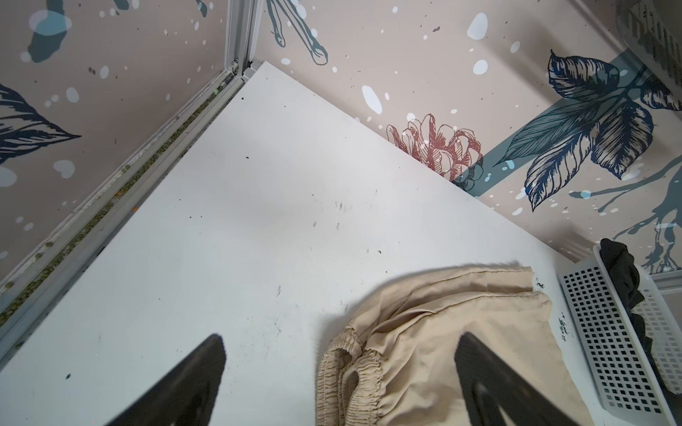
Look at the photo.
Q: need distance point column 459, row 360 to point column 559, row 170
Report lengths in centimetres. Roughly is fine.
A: 63 cm.
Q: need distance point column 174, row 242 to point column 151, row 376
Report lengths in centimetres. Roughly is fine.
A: 12 cm.
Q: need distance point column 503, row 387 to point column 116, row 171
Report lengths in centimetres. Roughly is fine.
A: 44 cm.
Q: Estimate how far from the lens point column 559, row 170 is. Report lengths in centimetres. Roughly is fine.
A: 53 cm.
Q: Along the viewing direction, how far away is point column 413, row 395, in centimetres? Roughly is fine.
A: 29 cm.
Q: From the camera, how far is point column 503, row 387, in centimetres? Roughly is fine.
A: 7 cm.
